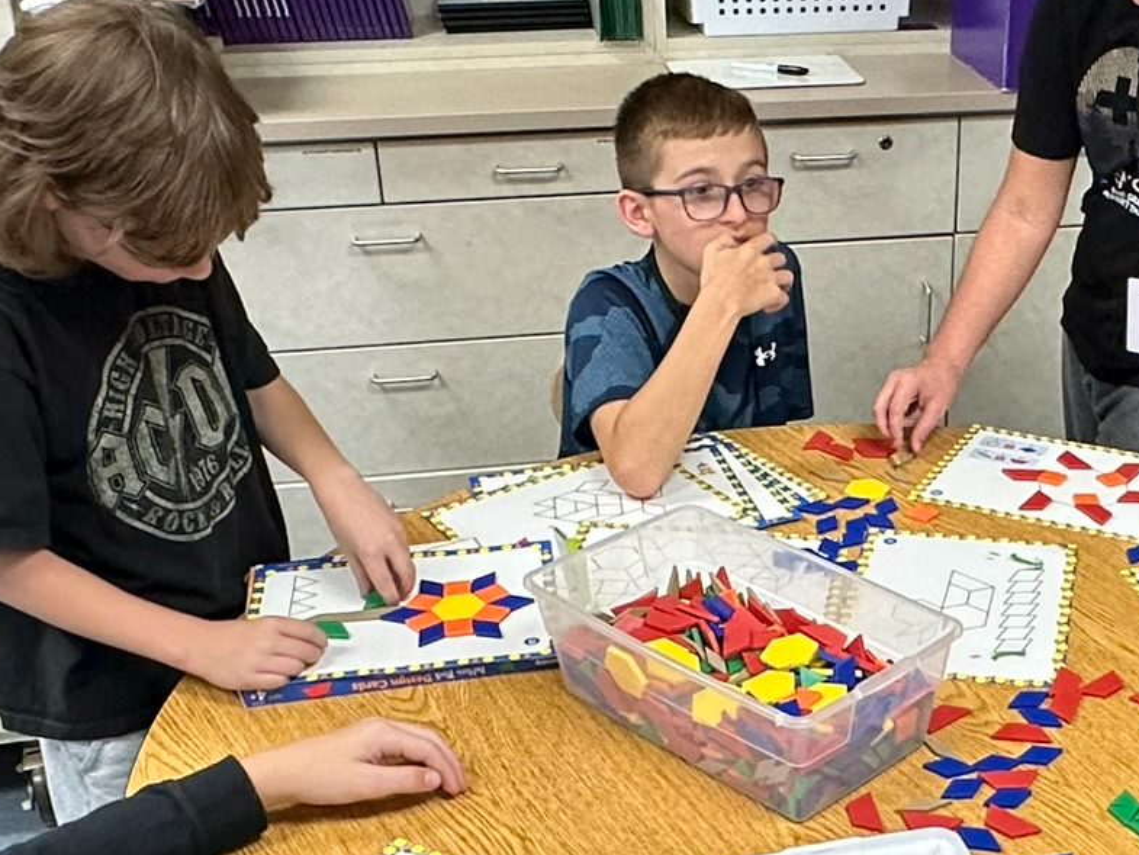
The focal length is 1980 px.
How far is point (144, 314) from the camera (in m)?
1.614
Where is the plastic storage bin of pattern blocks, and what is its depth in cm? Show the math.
Location: (720, 706)
Edges: (530, 581), (929, 727)
Apparent span = √((929 − 530)² + (727 − 581)²) = 425 px
Real span ≈ 29.2 cm
Distance from the camera = focal length × real span ÷ apparent span = 1980 × 29.2 ÷ 425 = 136.0 cm
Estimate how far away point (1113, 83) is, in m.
2.002
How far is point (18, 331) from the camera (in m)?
1.498
